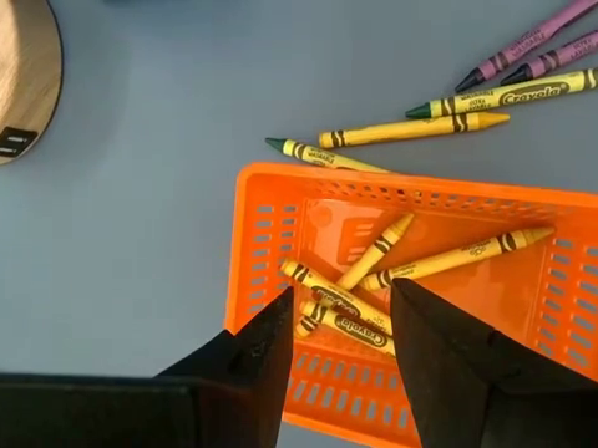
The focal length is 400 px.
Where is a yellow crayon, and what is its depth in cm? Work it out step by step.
Position in the image: (513, 240)
Edge pixels: (359, 285), (553, 229)
Apparent size = √((553 − 359)² + (285 − 229)²) = 202 px
Physical size ≈ 9.5 cm
Distance = focal length × physical size / apparent size = 400 × 9.5 / 202 = 18.8 cm
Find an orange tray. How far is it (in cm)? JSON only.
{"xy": [553, 291], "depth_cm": 18.3}
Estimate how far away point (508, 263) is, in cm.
19.8
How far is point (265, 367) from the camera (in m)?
0.064
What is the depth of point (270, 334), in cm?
7.2
